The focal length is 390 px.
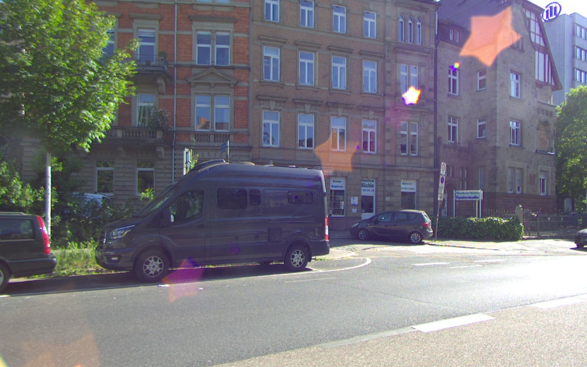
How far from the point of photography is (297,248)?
1021 centimetres

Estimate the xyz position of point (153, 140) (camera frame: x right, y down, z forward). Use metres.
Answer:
(-8.02, -2.39, 22.18)

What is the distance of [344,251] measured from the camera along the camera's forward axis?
15.2 metres

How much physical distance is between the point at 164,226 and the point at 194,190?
3.49 feet

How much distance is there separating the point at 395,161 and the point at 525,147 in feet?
39.7

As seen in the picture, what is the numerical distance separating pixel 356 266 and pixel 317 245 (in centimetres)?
163

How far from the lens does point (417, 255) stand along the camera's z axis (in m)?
14.7

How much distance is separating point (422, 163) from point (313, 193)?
19511mm

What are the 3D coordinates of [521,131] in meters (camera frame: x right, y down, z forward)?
(17.83, -3.86, 31.42)

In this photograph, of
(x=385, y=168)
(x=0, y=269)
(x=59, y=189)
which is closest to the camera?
(x=0, y=269)

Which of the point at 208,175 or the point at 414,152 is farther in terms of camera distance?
the point at 414,152

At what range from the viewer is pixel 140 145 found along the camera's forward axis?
21.9 m

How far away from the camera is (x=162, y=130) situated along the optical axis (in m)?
22.3

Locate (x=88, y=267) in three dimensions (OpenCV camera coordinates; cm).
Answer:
(-515, 203, 947)

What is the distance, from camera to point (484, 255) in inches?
600

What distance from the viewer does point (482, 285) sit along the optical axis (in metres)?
8.39

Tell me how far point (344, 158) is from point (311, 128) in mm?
2978

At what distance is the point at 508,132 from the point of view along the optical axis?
30828 millimetres

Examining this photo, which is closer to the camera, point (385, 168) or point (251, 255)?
point (251, 255)

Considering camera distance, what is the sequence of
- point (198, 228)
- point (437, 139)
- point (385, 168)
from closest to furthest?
1. point (198, 228)
2. point (385, 168)
3. point (437, 139)

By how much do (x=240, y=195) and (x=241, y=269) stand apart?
2.10 m

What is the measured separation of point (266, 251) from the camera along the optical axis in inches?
385

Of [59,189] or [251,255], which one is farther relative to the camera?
[59,189]
